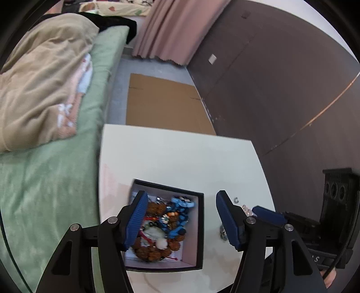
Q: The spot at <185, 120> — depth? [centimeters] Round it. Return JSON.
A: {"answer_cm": 103}
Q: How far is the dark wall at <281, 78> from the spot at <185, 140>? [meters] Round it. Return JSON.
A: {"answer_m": 0.75}
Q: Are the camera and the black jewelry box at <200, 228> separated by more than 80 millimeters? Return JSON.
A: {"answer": true}
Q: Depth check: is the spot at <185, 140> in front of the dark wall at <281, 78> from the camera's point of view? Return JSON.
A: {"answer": true}
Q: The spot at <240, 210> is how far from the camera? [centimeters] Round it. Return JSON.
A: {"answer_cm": 9}
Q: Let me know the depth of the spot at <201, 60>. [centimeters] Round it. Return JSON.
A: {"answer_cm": 124}
